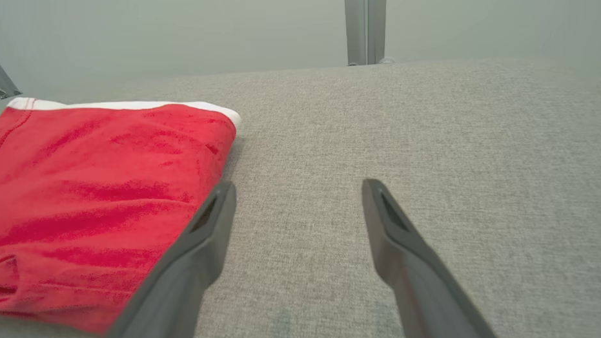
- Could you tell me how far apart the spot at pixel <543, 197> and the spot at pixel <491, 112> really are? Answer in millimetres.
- A string stretched from the spot at pixel <543, 197> to the spot at pixel <491, 112> would measure 89 millimetres.
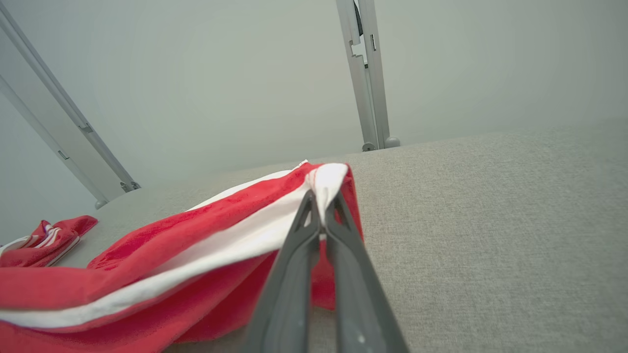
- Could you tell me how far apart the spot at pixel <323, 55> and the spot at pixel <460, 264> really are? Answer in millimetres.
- A string stretched from the spot at pixel <323, 55> to the spot at pixel <460, 264> would measure 545 millimetres.
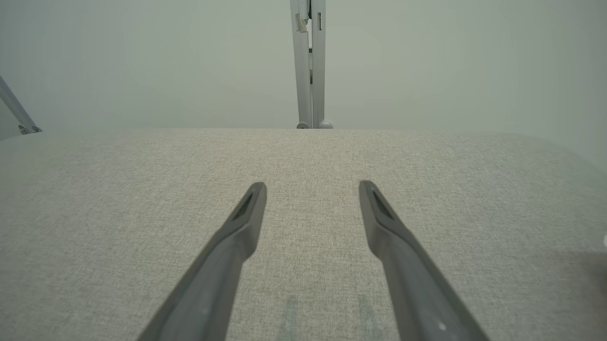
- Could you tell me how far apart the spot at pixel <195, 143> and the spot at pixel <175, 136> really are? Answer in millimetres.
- A string stretched from the spot at pixel <195, 143> to the spot at pixel <175, 136> would measure 55 millimetres.
